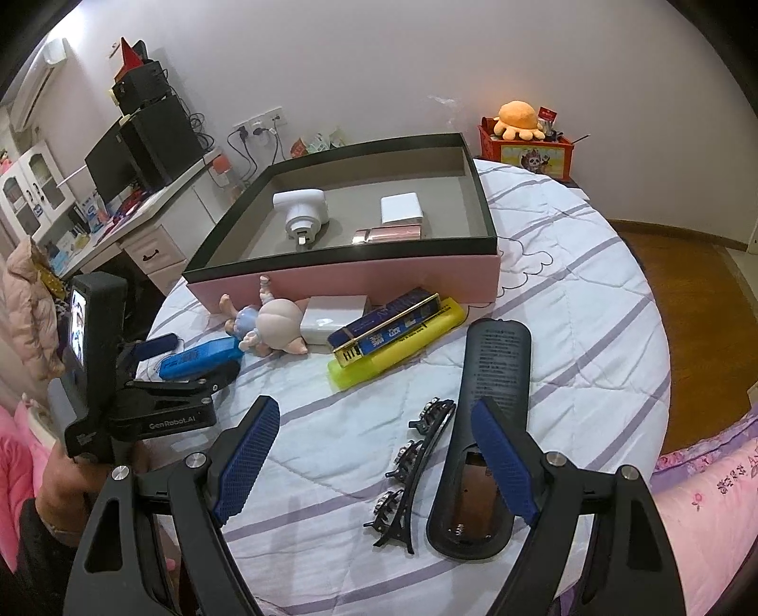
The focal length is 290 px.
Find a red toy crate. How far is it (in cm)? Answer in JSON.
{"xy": [540, 157], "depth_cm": 78.1}
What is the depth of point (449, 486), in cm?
13.1
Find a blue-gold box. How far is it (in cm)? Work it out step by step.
Position in the image: (385, 323)
Edge pixels: (333, 352), (438, 295)
Span in the image = √((438 - 333)² + (352 - 295)²) = 119 px
Actual span ≈ 7.9 cm
Depth = focal length × actual span / span in the image = 290 × 7.9 / 119 = 19.3 cm
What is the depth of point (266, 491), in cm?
15.9
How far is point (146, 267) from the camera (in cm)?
95.0
